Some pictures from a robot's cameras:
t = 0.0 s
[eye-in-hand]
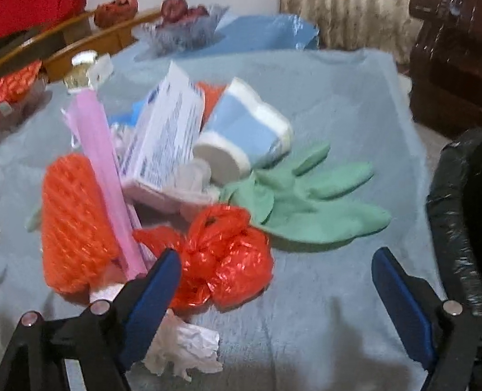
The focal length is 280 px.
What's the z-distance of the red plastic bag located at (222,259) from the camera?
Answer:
15.7 centimetres.
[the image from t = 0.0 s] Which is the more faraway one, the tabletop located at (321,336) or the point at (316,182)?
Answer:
The point at (316,182).
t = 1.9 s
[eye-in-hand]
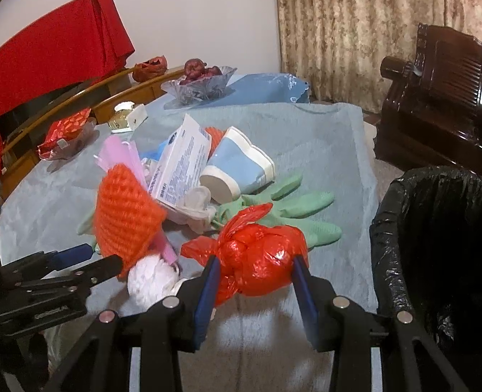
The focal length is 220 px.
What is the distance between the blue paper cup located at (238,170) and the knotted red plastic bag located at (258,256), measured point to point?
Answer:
14.1 centimetres.
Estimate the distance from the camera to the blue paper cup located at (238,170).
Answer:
24.4 centimetres.
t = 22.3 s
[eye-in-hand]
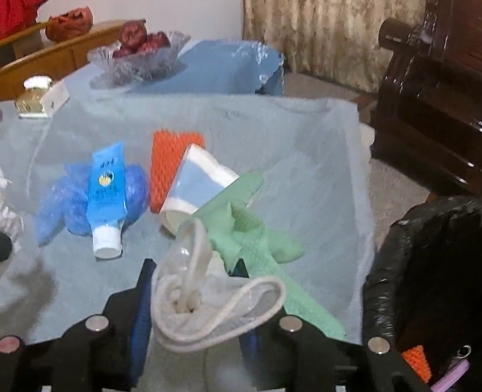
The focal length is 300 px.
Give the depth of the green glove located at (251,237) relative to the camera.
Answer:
14.9 centimetres.
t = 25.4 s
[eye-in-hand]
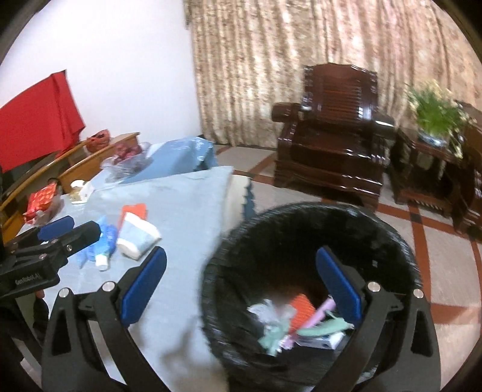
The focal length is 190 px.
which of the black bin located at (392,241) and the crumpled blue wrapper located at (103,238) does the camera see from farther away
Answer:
The crumpled blue wrapper.
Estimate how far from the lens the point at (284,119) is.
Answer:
115.8 centimetres.
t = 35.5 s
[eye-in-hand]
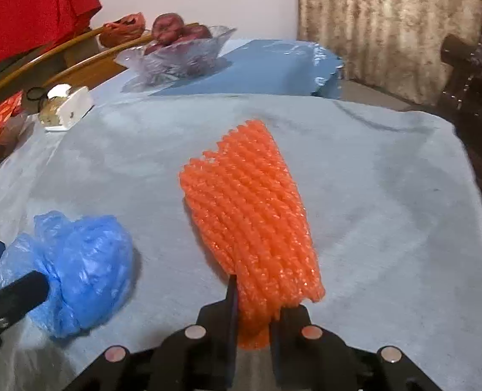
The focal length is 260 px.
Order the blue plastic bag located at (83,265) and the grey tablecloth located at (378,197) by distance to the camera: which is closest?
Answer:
The blue plastic bag.
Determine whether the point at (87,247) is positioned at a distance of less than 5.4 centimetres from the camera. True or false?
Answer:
False.
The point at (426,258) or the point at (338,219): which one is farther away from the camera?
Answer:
The point at (338,219).
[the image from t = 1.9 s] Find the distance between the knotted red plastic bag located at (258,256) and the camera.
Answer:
11.8 centimetres.
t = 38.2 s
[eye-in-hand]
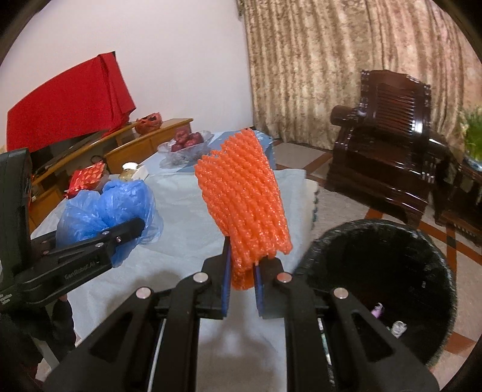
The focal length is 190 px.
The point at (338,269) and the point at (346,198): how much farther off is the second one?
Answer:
86.0 centimetres.
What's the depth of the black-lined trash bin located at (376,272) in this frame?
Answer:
31.7 centimetres.
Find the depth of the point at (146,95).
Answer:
143.8 centimetres.
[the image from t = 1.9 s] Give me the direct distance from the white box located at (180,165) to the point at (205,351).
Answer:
18.9 centimetres.
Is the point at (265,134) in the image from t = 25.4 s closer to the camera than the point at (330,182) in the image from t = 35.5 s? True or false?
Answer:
False.
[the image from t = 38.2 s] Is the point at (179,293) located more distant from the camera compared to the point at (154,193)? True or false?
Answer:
False.
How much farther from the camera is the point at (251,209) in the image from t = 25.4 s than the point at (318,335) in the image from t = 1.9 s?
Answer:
54.7 centimetres.
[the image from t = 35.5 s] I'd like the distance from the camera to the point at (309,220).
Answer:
17.7 centimetres.
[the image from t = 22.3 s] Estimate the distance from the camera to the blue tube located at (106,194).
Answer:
28.7 centimetres.
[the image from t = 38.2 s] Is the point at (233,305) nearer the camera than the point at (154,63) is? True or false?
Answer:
True.
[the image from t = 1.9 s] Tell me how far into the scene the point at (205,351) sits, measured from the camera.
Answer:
14.1 centimetres.
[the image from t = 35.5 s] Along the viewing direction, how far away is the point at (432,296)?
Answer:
11.2 centimetres.
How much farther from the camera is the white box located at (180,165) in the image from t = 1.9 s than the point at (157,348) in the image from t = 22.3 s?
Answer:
4.3 centimetres.
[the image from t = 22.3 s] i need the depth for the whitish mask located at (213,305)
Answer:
9.0 centimetres.
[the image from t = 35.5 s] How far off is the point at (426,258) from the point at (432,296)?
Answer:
2.9 centimetres.
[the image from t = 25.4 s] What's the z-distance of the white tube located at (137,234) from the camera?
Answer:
30.9 centimetres.
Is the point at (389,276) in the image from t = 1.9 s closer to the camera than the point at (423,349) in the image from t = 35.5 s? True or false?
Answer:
False.
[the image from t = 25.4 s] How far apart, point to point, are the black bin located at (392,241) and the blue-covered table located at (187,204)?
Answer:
44.9 centimetres.
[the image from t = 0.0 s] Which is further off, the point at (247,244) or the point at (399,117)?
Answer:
The point at (399,117).
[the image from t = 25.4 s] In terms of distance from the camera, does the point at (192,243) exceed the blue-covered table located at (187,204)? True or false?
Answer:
False.
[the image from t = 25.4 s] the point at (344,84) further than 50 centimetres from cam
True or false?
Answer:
True.
